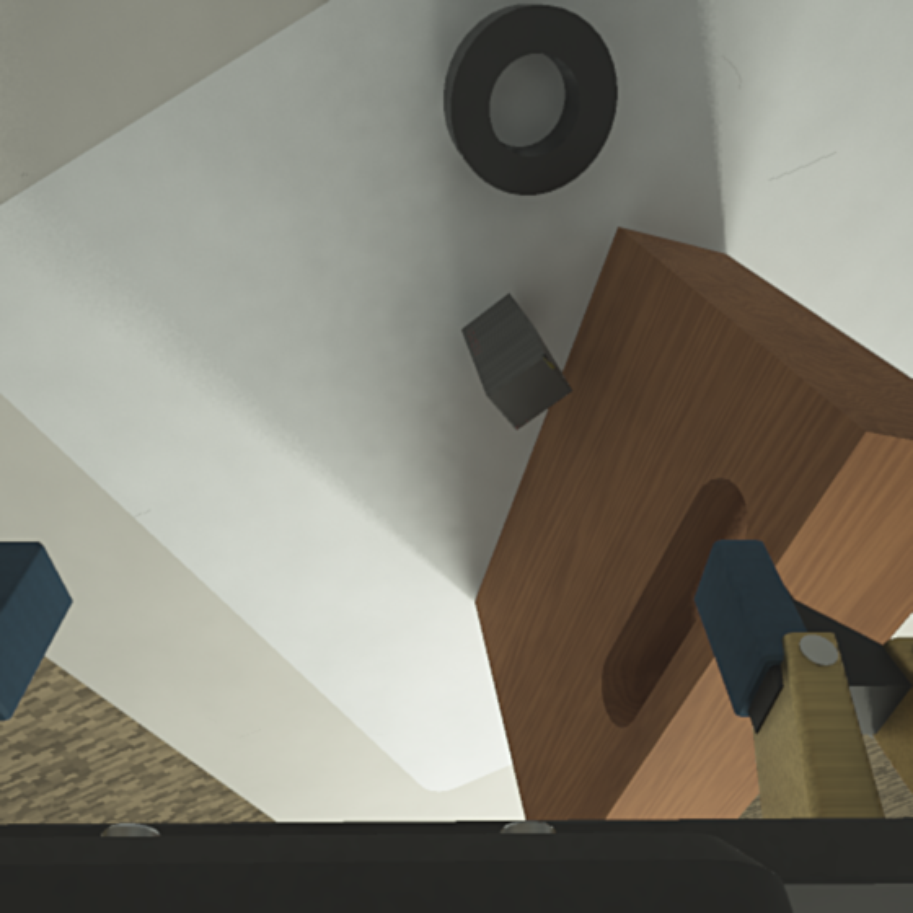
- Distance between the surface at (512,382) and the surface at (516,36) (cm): 11.3
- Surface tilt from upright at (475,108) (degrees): 90
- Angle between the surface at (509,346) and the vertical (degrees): 0
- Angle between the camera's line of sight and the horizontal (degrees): 55
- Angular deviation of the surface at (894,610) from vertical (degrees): 90
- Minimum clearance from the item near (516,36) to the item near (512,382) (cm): 4.4
